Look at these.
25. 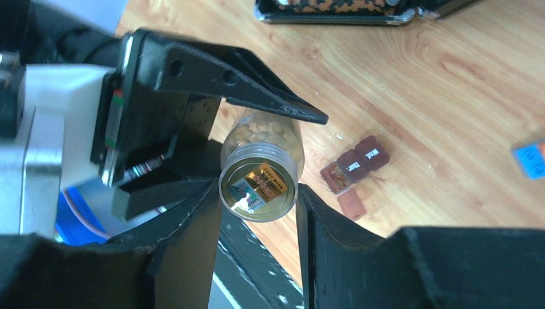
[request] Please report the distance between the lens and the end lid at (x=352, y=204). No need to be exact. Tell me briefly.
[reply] It's 0.35 meters away.
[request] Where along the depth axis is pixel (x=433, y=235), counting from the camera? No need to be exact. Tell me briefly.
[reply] Estimated at 0.03 meters.
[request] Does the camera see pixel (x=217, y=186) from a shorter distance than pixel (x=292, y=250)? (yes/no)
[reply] Yes.
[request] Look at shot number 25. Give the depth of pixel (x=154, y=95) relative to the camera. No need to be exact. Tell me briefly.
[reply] That's 0.14 meters.
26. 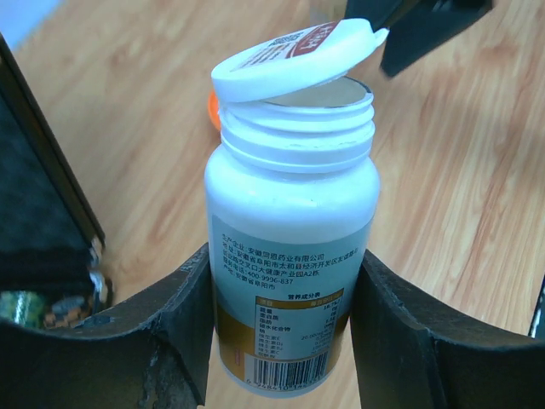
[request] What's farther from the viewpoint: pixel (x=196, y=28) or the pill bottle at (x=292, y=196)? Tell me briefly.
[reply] Pixel (x=196, y=28), it's more distant.
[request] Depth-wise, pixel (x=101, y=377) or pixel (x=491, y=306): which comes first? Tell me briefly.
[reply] Pixel (x=101, y=377), I think.
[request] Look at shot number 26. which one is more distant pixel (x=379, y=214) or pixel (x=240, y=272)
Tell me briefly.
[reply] Looks like pixel (x=379, y=214).
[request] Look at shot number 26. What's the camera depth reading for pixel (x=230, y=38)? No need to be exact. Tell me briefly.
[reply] It's 0.49 meters away.
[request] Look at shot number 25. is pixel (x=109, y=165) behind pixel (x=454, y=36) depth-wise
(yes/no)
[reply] No.
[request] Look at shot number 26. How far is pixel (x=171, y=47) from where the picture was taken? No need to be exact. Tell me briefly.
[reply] Close to 0.50 meters.
